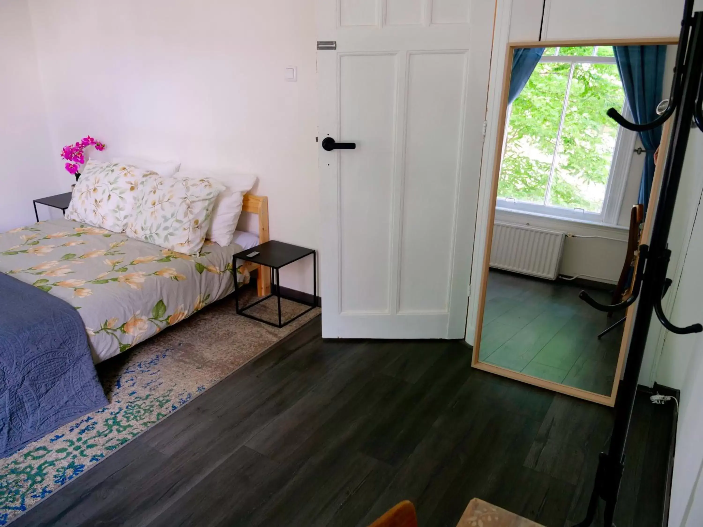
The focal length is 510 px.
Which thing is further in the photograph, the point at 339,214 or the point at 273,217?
the point at 273,217

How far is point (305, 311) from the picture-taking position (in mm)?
3314

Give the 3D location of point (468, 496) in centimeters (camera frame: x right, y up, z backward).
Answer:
(43, -86, -187)

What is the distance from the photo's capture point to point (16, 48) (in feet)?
13.6

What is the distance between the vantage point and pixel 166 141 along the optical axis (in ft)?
12.3

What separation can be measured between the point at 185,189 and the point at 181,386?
126 centimetres

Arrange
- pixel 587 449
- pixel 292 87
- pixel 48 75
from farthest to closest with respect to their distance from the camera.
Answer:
1. pixel 48 75
2. pixel 292 87
3. pixel 587 449

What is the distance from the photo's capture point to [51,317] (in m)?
2.24

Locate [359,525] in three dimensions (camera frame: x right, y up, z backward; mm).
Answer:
(27, -904, -1749)

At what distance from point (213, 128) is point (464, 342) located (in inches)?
85.9

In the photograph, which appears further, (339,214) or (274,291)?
(274,291)

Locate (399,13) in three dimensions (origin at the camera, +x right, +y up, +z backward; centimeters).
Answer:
(23, 119, -240)

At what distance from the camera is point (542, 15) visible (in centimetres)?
219

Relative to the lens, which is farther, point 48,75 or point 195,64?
point 48,75

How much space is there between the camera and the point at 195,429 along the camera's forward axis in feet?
7.26

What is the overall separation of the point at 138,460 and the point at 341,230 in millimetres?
1449

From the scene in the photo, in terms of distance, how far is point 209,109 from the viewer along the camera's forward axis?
3439 millimetres

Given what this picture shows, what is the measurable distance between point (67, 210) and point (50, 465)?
224 cm

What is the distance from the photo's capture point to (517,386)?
254 cm

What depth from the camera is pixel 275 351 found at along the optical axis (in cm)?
283

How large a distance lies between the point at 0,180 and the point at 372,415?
3.83m

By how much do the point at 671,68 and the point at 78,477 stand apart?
299 cm

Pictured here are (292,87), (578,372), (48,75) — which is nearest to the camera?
(578,372)
